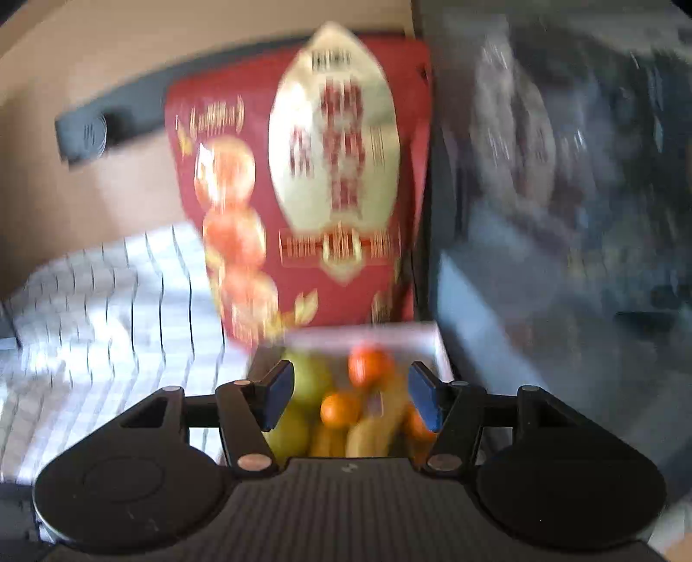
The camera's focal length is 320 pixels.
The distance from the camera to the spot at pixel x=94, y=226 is 37.4 centimetres.
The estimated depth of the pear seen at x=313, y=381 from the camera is 29.8 centimetres.
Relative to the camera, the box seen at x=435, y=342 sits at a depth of 32.9 centimetres.
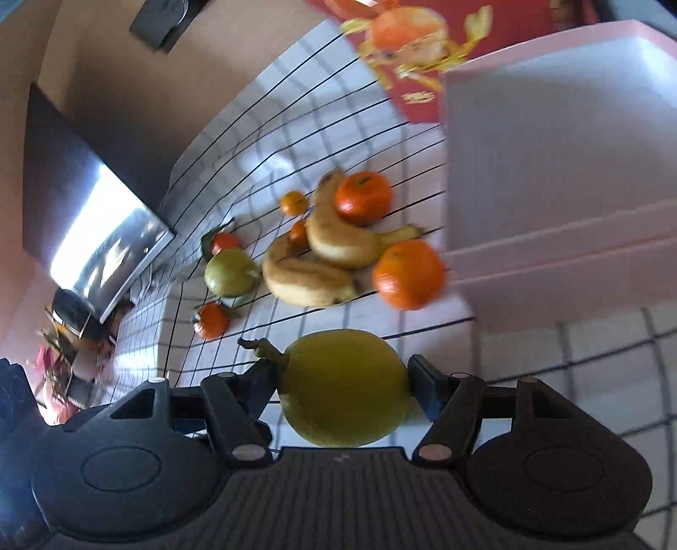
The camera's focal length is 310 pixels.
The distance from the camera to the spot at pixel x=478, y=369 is 14.7 centimetres.
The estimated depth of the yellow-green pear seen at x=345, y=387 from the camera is 10.8 centimetres.
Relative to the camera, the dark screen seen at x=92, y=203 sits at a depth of 42.1 centimetres.
